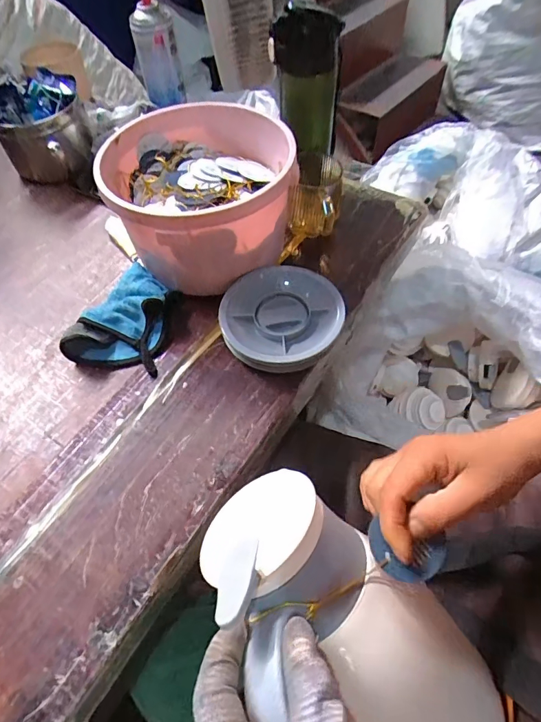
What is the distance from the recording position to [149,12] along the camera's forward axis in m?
0.658

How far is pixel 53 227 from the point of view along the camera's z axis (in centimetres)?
64.8

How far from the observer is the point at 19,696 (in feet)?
1.083

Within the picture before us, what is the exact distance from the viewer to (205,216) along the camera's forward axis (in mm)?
422

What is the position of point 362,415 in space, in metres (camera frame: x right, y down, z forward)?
(0.140, 0.083, 0.654)

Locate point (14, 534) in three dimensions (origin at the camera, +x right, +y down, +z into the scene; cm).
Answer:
(-23.6, 16.0, 39.5)

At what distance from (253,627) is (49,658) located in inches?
8.29

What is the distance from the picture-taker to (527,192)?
1.085 m

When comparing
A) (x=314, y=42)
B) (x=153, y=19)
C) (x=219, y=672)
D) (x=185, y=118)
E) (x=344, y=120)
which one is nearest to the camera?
(x=219, y=672)

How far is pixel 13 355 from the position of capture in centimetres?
51.0

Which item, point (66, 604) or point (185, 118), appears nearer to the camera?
point (66, 604)

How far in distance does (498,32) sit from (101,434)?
2.074 m

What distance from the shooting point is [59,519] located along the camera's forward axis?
15.79 inches

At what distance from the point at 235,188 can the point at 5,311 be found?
33.2 cm

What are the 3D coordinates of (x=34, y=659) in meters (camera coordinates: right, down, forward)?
(-0.189, 0.238, 0.342)

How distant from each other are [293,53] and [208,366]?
1.261 ft

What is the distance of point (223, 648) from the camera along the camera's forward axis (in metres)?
0.229

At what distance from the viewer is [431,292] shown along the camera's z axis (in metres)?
0.662

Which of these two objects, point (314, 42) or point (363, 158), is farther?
point (363, 158)

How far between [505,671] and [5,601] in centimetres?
40.2

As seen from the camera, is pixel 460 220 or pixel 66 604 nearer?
pixel 66 604

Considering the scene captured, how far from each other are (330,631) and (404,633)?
50 mm

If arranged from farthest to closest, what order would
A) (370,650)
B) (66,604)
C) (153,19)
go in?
(153,19) > (66,604) > (370,650)
